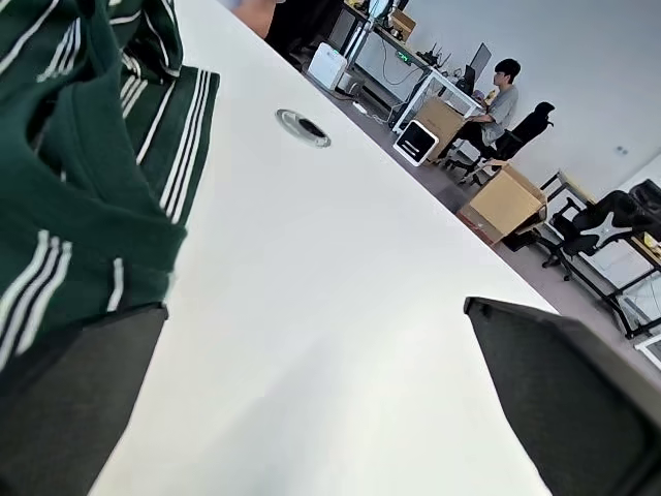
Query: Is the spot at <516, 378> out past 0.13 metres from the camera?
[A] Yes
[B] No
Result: B
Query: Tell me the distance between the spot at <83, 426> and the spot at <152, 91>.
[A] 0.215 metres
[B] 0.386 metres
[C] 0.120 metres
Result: A
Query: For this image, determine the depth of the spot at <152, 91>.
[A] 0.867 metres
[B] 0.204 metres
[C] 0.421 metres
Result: B
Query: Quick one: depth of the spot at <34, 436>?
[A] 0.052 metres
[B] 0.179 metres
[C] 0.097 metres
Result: A
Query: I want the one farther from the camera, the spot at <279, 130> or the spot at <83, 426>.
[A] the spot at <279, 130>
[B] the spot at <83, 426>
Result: A
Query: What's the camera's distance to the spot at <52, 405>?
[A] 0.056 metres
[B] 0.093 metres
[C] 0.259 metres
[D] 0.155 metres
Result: A
